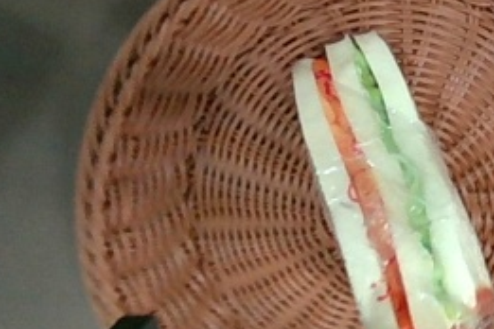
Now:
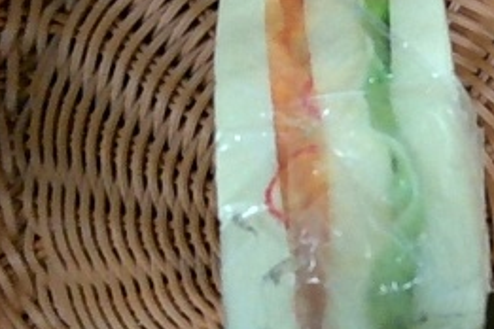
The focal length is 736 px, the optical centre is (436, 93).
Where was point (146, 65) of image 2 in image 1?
[256, 151]
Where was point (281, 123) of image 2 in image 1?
[346, 161]
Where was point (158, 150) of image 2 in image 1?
[271, 196]
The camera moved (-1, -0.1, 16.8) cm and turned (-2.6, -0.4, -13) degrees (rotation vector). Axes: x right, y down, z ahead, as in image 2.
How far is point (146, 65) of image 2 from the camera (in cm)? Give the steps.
In image 1: (256, 151)
Lens distortion: small
Corrected for the turn = (256, 151) rotated by (2.6, 0.4, 13) degrees = (257, 76)
Shift in x = 257 - 146 = 111 px
Pixels from centre = 257 - 436 = -179 px
Depth = (focal length * move right - pixels from centre * move ahead) / shift = (736 * (-1) - (-179) * 16.8) / 111 = (-736 - (-3007.2)) / 111 = 2271.2 / 111 = 20.5 cm
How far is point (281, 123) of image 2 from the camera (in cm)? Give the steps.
In image 1: (346, 161)
Lens distortion: small
Corrected for the turn = (346, 161) rotated by (2.6, 0.4, 13) degrees = (342, 106)
Shift in x = 342 - 281 = 61 px
Pixels from centre = 342 - 436 = -94 px
Depth = (focal length * move right - pixels from centre * move ahead) / shift = (736 * (-1) - (-94) * 16.8) / 61 = (-736 - (-1579.2)) / 61 = 843.2 / 61 = 13.8 cm
